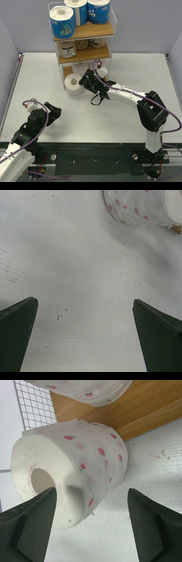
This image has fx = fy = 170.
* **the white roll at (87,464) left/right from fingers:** 5 millimeters to the left
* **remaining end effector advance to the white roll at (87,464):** 26 millimeters
